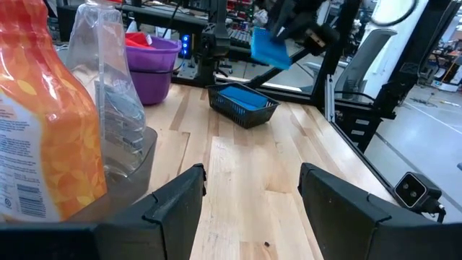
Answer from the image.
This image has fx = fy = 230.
- depth of the blue sponge at (268, 50)
[A] 391 mm
[B] 186 mm
- [A] 391 mm
- what is distance of the black basket to the camera
[A] 506 mm
[B] 280 mm
- [A] 506 mm
- How far is the black basket at (246, 118) to the blue sponge at (268, 50)?
[A] 159 mm
[B] 83 mm
- [A] 159 mm
- What would the black basket measure tip to tip?
[A] 78 mm
[B] 17 mm
[C] 166 mm
[D] 37 mm
- [C] 166 mm
